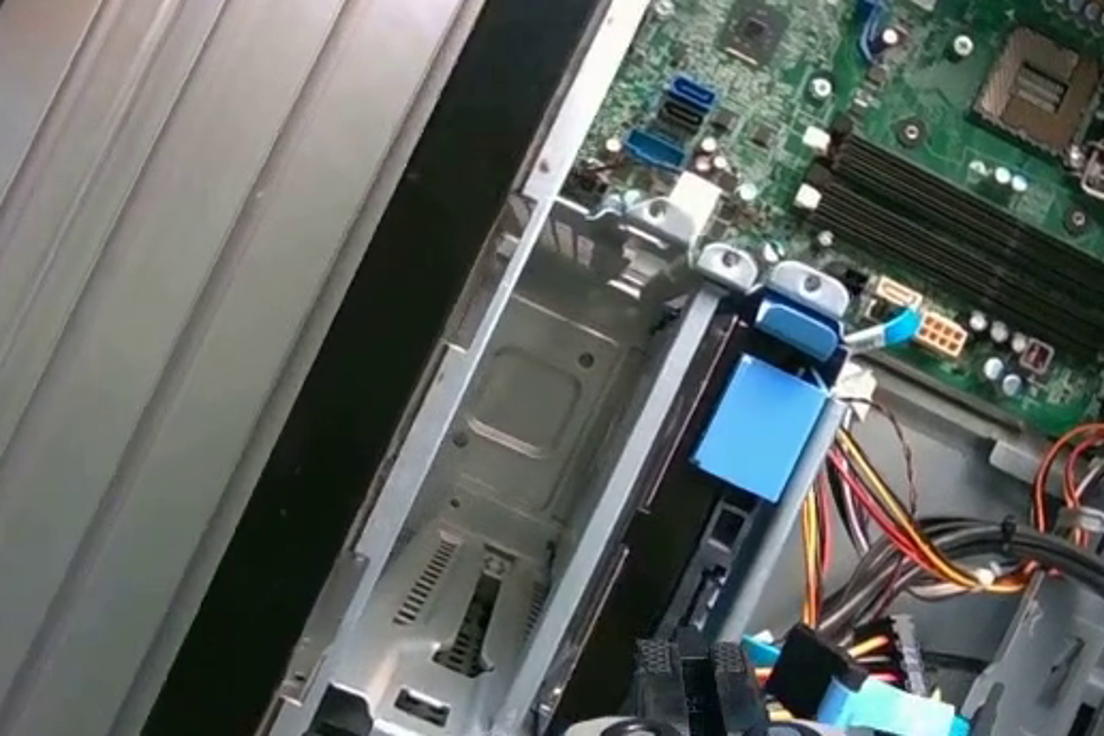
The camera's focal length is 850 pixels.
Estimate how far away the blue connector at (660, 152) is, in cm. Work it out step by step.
Real size: about 2.3 cm
Endpoints: (624, 140), (683, 160)
Size in the image = sqrt((683 - 624)^2 + (160 - 140)^2) = 62 px
Depth = focal length * real size / size in the image = 850 * 2.3 / 62 = 31.5 cm
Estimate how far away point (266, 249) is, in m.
0.329
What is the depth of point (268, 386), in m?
0.330
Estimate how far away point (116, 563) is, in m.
0.327
